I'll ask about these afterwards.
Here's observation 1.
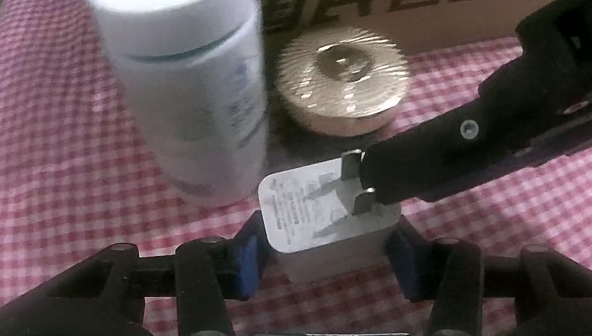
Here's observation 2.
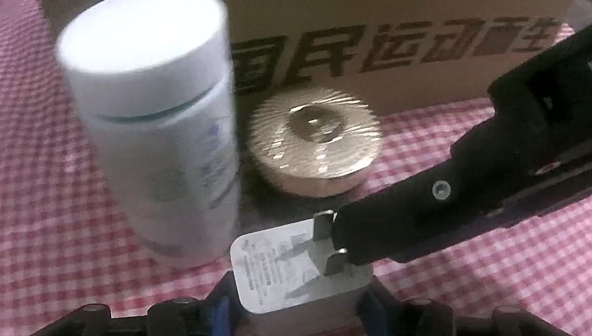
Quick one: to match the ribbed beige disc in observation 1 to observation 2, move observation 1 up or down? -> Down.
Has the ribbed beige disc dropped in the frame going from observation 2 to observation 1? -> No.
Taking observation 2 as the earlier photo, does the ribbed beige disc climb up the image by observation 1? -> Yes.
